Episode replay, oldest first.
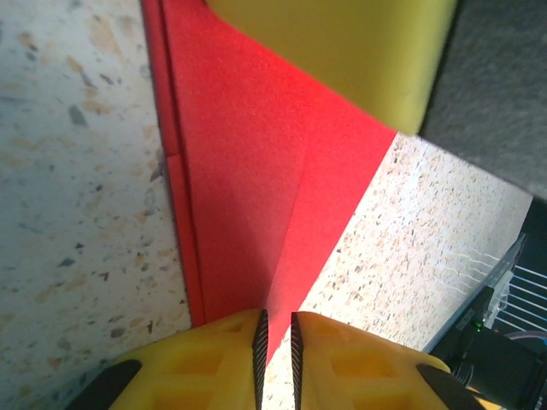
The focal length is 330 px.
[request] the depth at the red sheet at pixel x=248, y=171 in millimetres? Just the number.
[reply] 73
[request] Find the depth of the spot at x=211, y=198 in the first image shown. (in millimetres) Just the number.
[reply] 69
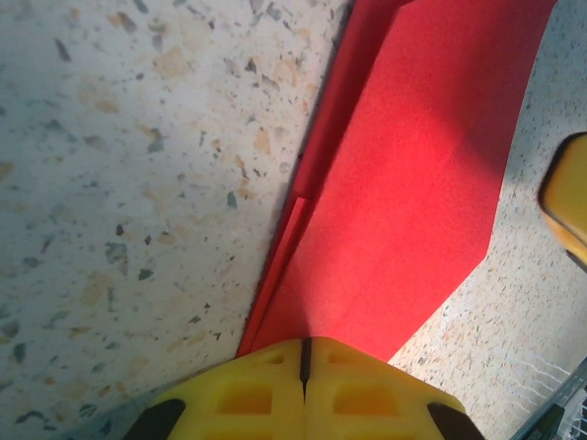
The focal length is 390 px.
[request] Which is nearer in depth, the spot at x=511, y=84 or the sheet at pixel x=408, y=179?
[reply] sheet at pixel x=408, y=179
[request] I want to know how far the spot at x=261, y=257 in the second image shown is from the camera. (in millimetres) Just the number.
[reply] 78
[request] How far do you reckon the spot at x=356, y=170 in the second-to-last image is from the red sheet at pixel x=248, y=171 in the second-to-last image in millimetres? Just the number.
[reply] 45
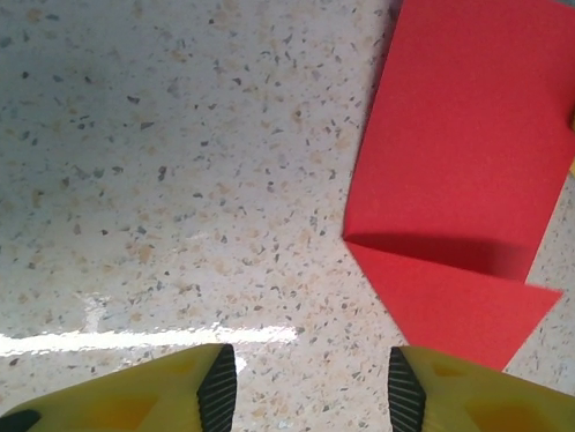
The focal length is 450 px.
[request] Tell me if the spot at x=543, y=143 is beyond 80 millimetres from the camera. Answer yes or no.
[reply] Yes
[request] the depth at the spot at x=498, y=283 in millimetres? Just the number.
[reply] 186
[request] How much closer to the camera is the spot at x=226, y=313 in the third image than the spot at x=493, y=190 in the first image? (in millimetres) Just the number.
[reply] 114
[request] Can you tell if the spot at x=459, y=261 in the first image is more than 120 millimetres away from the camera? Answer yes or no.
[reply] Yes
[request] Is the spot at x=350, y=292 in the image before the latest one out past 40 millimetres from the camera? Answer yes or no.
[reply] Yes
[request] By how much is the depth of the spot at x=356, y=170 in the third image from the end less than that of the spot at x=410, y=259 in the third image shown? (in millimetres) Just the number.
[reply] 72
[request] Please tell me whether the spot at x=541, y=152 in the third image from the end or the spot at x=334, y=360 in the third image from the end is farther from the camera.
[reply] spot at x=334, y=360 in the third image from the end
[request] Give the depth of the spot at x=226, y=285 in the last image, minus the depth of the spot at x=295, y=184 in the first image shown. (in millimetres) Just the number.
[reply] 64
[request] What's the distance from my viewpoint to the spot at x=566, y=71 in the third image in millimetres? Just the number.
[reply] 168
